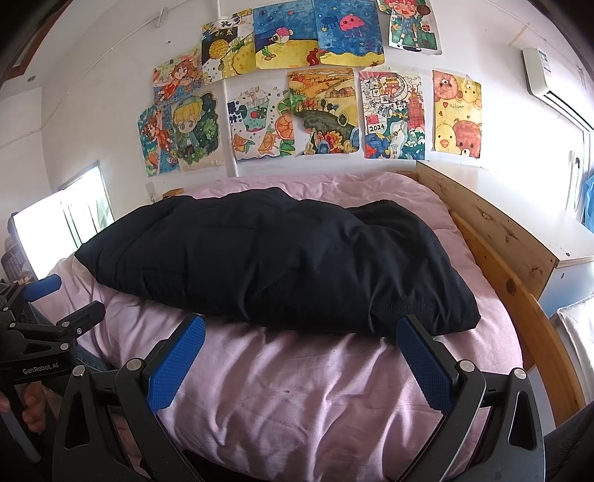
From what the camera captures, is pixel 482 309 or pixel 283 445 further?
pixel 482 309

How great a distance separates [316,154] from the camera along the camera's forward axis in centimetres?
87.6

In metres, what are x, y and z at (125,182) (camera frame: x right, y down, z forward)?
(-1.070, -0.422, 1.056)

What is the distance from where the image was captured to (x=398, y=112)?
2.348 ft

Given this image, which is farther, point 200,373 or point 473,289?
point 473,289

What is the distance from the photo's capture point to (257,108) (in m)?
0.791

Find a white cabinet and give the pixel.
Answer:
(550, 237)

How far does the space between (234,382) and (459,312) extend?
0.232 metres

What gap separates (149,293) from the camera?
0.714 ft

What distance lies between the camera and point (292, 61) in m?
0.653

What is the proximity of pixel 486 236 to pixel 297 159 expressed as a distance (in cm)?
75.9

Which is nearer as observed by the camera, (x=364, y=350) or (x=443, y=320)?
(x=443, y=320)

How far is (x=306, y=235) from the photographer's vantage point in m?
0.227

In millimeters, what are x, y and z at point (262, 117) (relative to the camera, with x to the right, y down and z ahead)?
(-148, -551, 813)

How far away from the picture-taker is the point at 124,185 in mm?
1064

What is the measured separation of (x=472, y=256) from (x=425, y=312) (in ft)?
1.011

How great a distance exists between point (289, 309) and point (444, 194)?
623mm

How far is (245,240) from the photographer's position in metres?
0.225
